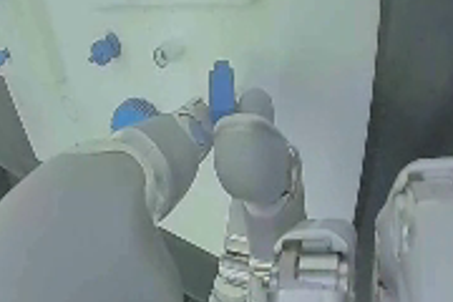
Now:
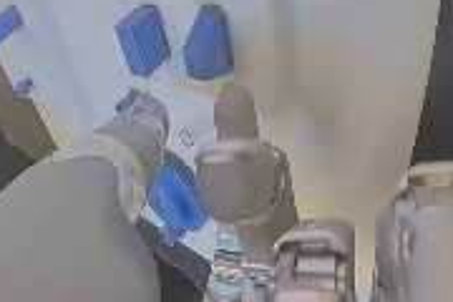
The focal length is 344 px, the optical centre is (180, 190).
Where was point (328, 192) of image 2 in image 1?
[301, 96]
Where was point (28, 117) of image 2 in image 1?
[1, 113]
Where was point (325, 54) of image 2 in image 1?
out of view
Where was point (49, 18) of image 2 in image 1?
out of view
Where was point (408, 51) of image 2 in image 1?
out of view
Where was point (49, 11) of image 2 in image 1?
out of view
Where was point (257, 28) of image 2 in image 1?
out of view
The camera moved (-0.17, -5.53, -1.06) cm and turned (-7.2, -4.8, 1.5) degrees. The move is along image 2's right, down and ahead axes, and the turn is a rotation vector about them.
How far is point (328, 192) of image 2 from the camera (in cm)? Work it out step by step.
Same point in image 1: (301, 96)
Lens distortion: too large to triangulate
Estimated depth ~ 15.1 cm
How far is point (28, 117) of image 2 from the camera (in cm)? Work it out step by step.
Same point in image 1: (1, 113)
Lens distortion: too large to triangulate
Estimated depth ~ 47.9 cm
